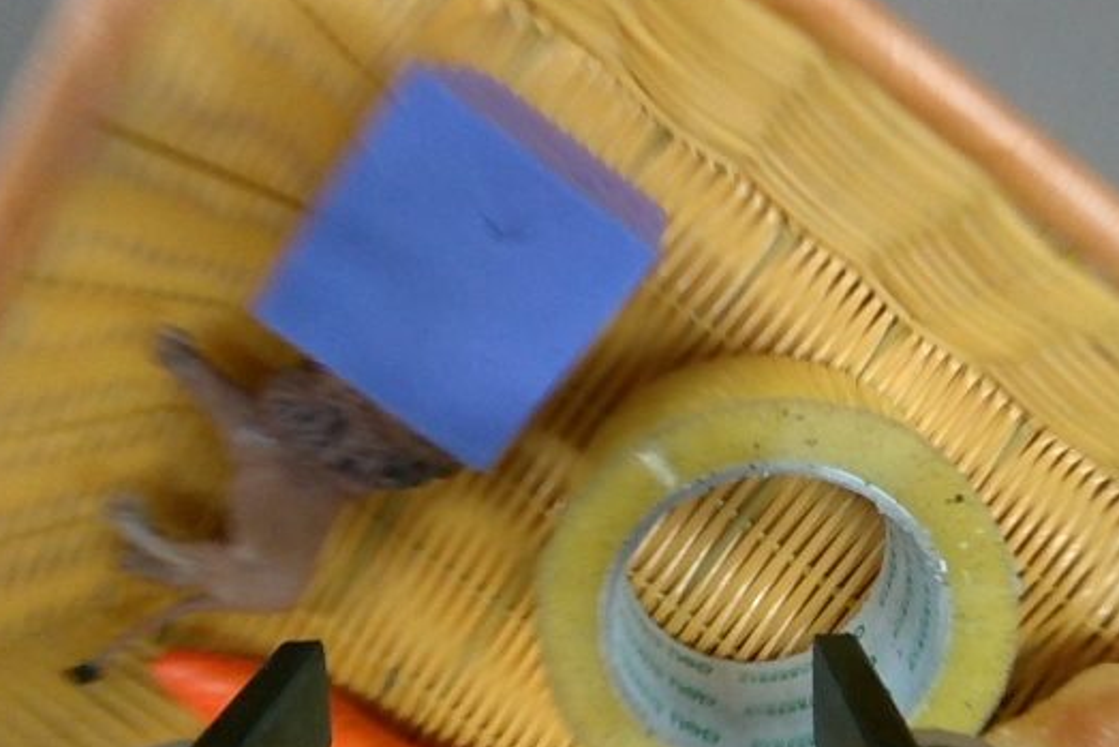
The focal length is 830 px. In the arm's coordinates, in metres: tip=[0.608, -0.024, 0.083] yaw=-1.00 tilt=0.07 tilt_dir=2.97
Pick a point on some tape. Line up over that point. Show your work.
Tape: at (704, 735)
Where the gripper would land: (586, 584)
Gap right in the picture ≈ 0.029 m
Gap up in the picture ≈ -0.048 m
Picture right, in the arm's axes = (cos(yaw), sin(yaw)) = (cos(-1.00), sin(-1.00)) = (0.540, -0.841)
Picture up, in the arm's axes = (-sin(yaw), cos(yaw)) = (0.841, 0.540)
Move = gap right * picture right + gap up * picture up = 0.029 * (0.540, -0.841) + (-0.048) * (0.841, 0.540) = (-0.025, -0.050) m
New position = tip + move = (0.608, -0.024) + (-0.025, -0.050) = (0.583, -0.074) m
Length of the move = sqrt((-0.025)^2 + (-0.050)^2) = 0.056 m
Lined up before moving (within 0.02 m)? 0.056 >= 0.02, so no
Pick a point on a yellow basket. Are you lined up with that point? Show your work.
Yellow basket: at (876, 227)
Where the gripper would land: (586, 584)
Gap right in the picture ≈ 0.068 m
Gap up in the picture ≈ 0.080 m
Picture right, in the arm's axes = (cos(yaw), sin(yaw)) = (cos(-1.00), sin(-1.00)) = (0.540, -0.841)
Picture up, in the arm's axes = (-sin(yaw), cos(yaw)) = (0.841, 0.540)
Move = gap right * picture right + gap up * picture up = 0.068 * (0.540, -0.841) + 0.080 * (0.841, 0.540) = (0.104, -0.014) m
New position = tip + move = (0.608, -0.024) + (0.104, -0.014) = (0.712, -0.038) m
Length of the move = sqrt(0.104^2 + (-0.014)^2) = 0.105 m
Lined up (within 0.02 m)? 0.105 >= 0.02, so no
